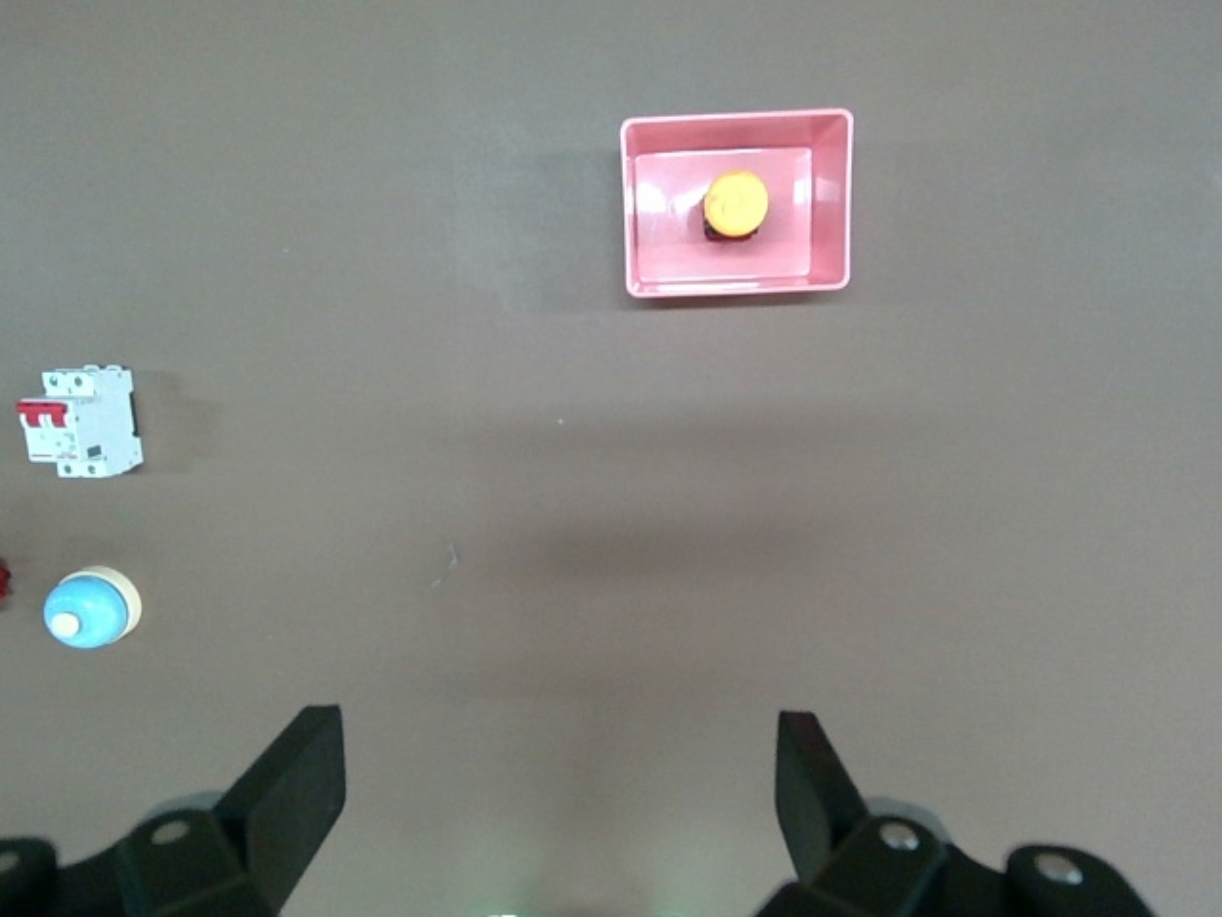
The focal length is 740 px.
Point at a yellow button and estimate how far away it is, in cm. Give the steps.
Pixel: (736, 201)
Endpoints: (712, 227), (759, 180)
Apparent size = √((759 − 712)² + (227 − 180)²) = 66 px
Physical size ≈ 4.0 cm
Depth = focal length × physical size / apparent size = 740 × 4.0 / 66 = 44.8 cm
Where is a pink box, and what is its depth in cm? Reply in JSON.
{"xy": [799, 151], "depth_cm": 52.0}
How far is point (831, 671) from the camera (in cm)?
61.0
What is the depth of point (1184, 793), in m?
0.631
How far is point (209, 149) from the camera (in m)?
0.527
